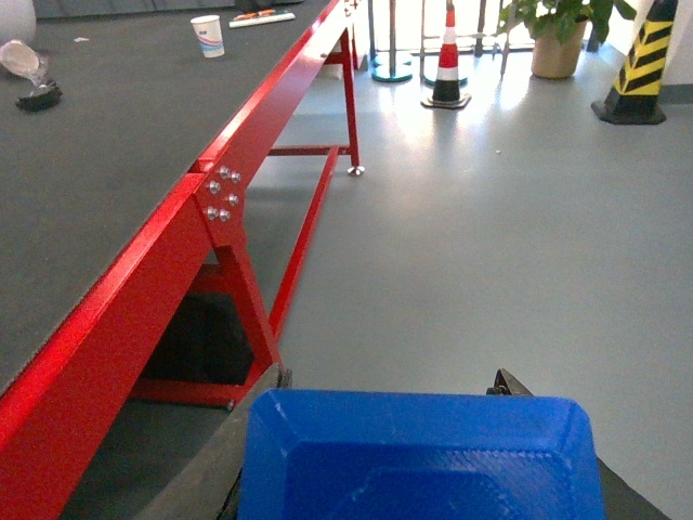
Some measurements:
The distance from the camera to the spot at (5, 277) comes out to 47.4 centimetres.
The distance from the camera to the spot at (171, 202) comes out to 58.3 centimetres.
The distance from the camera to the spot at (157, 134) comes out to 74.8 centimetres.
